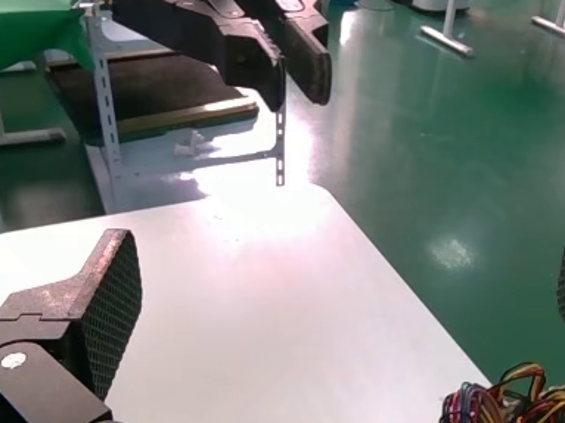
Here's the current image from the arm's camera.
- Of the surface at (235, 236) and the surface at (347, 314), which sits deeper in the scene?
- The surface at (235, 236)
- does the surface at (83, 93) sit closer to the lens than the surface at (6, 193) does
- Yes
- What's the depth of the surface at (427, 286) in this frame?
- Approximately 2.05 meters
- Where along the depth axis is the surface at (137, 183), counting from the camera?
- Approximately 1.78 meters
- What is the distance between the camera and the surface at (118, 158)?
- Approximately 1.69 meters
